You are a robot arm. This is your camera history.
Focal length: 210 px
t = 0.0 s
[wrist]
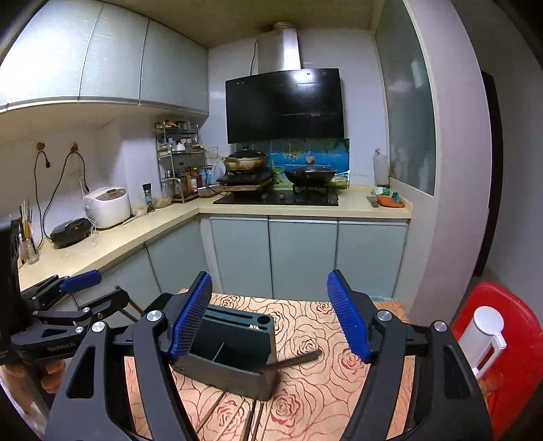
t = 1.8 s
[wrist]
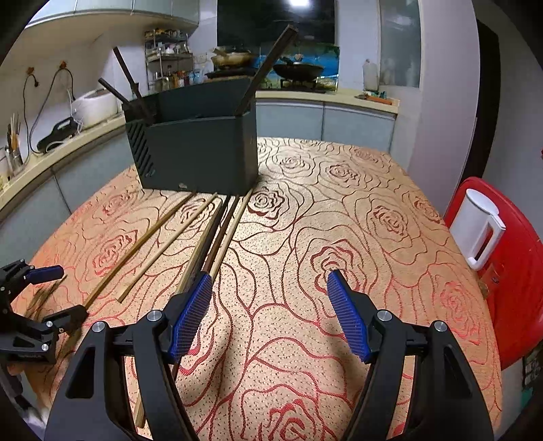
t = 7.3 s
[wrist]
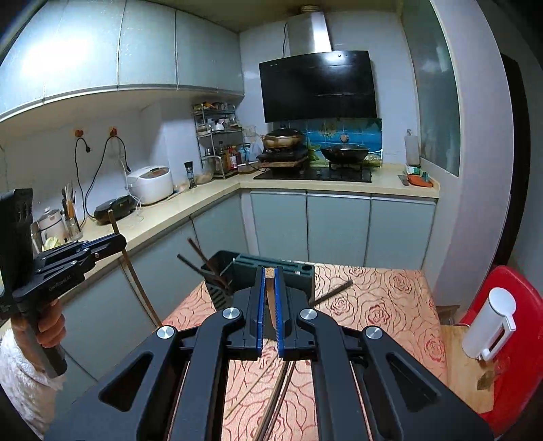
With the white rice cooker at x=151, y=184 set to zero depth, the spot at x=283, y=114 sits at 39 cm.
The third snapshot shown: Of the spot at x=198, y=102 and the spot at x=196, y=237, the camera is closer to the spot at x=196, y=237.
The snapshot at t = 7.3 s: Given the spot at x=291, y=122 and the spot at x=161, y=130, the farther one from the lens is the spot at x=291, y=122.
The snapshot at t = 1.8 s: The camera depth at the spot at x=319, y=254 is 21 cm.
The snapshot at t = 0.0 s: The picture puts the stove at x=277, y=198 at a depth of 126 cm.
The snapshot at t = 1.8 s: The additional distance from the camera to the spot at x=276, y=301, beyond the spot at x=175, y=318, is 9 cm.
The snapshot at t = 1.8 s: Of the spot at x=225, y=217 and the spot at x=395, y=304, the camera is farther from the spot at x=225, y=217.
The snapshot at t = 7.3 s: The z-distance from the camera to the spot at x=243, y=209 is 140 cm.
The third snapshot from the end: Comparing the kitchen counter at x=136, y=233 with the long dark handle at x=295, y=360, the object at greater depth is the kitchen counter.
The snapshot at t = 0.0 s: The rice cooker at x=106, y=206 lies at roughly 85 cm from the camera.
